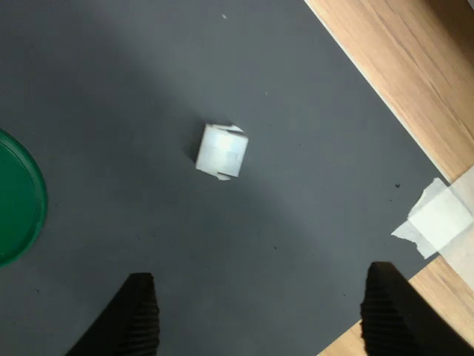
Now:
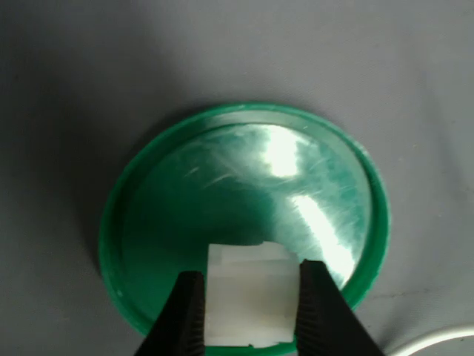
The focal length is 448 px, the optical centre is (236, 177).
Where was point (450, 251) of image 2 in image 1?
[84, 196]
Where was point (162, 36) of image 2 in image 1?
out of view
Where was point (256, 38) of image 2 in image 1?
out of view
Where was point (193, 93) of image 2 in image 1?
out of view
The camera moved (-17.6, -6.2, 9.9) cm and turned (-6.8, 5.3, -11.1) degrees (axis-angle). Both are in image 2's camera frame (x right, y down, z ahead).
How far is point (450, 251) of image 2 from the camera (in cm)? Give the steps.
Same point in image 1: (84, 196)
Lens distortion: small
With the camera's turn undone = (84, 196) rotated by (6.8, -5.3, 11.1) degrees = (40, 108)
Parallax in x = 40 − 450 = -410 px
Pixels from centre = 40 − 236 = -196 px
Depth = (focal length × move right − pixels from centre × move ahead) ÷ parallax = (448 × (-17.6) − (-196) × 9.9) ÷ (-410) = (-7884.8 − (-1940.4)) ÷ (-410) = -5944.4 ÷ (-410) = 14.5 cm
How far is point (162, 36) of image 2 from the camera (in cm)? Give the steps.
Same point in image 1: out of view, so can't triangulate
Depth by eye ≈ 11.3 cm
